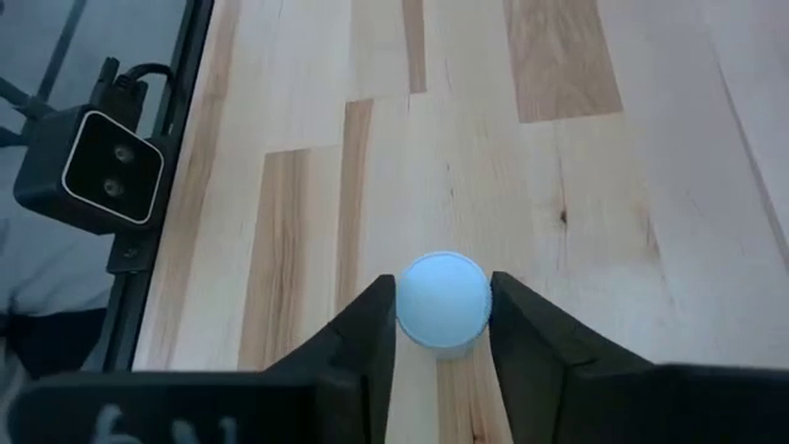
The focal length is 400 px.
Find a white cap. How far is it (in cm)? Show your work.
Position in the image: (441, 300)
Edges: (415, 341), (471, 260)
Apparent size = sqrt((471 - 415)**2 + (341 - 260)**2) = 98 px
Real size ~ 2.6 cm
Distance = focal length * real size / apparent size = 400 * 2.6 / 98 = 10.6 cm
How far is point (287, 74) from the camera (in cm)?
23.2
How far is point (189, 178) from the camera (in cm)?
21.9
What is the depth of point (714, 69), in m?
0.180
